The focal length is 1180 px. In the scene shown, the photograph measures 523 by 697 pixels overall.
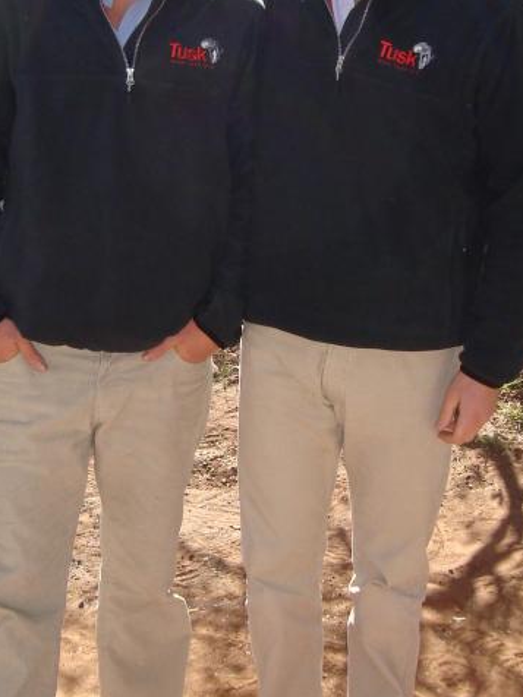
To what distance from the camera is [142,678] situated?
272 cm

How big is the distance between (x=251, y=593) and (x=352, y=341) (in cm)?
64

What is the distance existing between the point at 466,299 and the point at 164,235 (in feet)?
2.14

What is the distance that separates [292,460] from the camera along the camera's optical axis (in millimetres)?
2566

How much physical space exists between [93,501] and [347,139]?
100.0 inches

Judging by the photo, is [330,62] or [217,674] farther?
[217,674]

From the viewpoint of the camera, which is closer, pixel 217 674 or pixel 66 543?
pixel 66 543

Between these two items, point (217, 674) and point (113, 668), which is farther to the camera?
point (217, 674)

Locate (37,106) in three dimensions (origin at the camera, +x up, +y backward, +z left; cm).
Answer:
(48, -233, 45)

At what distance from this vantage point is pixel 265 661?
266 centimetres

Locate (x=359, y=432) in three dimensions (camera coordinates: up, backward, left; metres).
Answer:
(-0.18, -2.54, -0.21)

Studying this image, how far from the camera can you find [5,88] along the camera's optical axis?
7.82 ft

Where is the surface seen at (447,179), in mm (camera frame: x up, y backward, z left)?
(347, -2416, -381)

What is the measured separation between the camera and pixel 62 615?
2532 mm

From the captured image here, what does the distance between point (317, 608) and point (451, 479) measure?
7.08ft

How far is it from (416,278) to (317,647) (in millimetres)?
880

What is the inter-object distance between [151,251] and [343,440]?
1.98ft

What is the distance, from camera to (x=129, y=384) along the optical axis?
2485mm

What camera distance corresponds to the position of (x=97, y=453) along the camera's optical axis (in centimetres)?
257

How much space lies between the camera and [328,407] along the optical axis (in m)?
2.57

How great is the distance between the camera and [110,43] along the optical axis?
2.33 m
